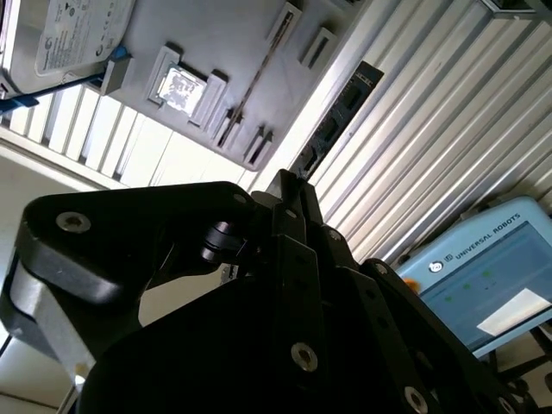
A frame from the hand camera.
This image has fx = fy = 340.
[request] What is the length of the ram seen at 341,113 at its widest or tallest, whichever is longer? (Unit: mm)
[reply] about 54 millimetres
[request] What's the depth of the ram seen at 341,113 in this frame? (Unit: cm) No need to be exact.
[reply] about 14 centimetres
